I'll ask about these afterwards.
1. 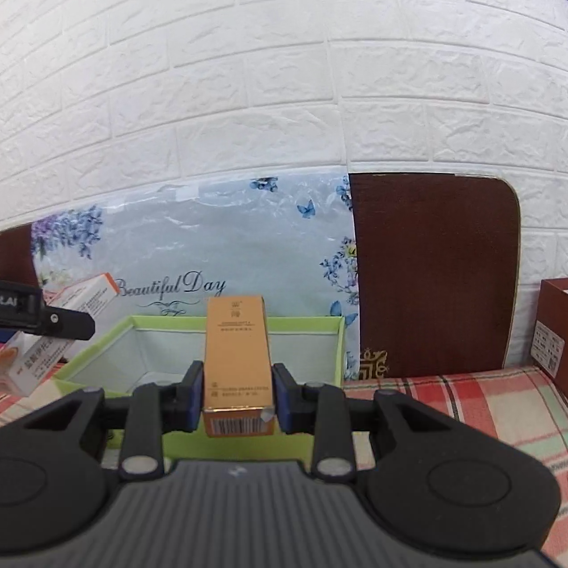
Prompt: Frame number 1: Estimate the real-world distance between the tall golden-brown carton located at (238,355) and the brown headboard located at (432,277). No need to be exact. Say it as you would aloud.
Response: Twenty-nine centimetres

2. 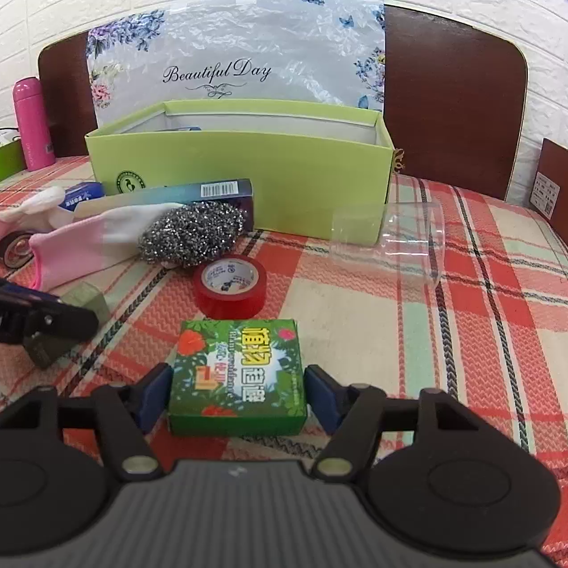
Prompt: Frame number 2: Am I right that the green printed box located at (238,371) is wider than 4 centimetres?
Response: Yes

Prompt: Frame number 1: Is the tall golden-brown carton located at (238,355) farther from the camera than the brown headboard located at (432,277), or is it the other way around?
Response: The brown headboard

